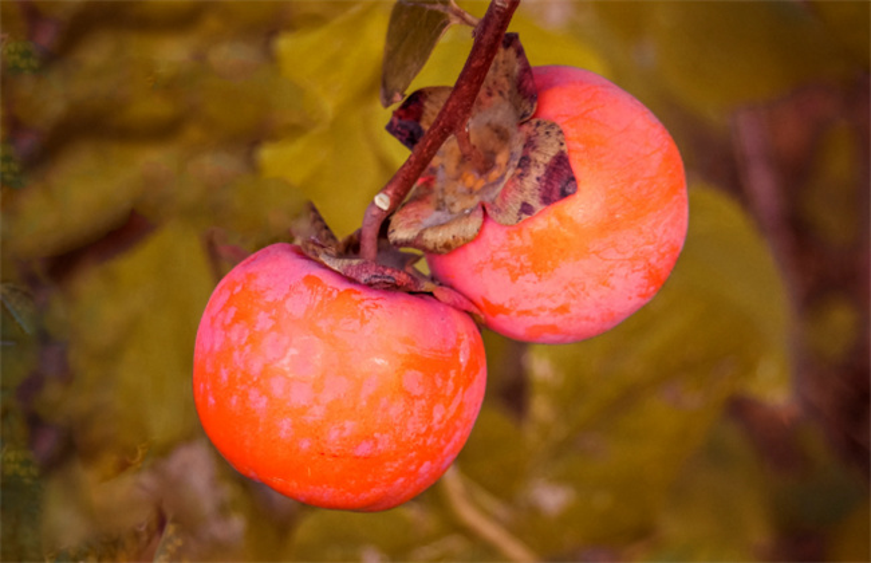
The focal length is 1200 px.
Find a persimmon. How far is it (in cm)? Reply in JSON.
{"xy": [335, 381], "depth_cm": 28.1}
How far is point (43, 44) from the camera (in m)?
0.352
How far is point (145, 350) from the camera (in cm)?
37.1
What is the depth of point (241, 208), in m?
0.363
